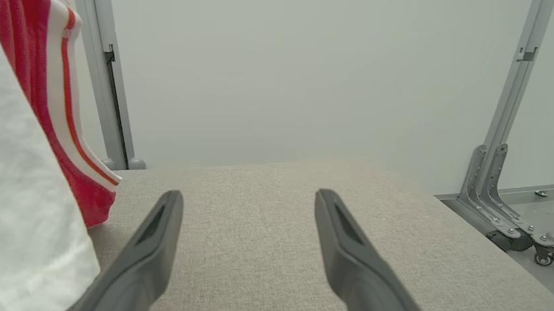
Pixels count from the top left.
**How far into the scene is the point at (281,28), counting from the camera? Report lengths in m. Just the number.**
0.75

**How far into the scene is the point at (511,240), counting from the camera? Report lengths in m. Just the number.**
0.91

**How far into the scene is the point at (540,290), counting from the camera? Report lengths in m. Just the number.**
0.31

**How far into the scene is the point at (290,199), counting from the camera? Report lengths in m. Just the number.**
0.40

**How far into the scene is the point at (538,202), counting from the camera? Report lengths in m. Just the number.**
1.15

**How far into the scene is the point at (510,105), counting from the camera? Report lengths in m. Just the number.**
0.96

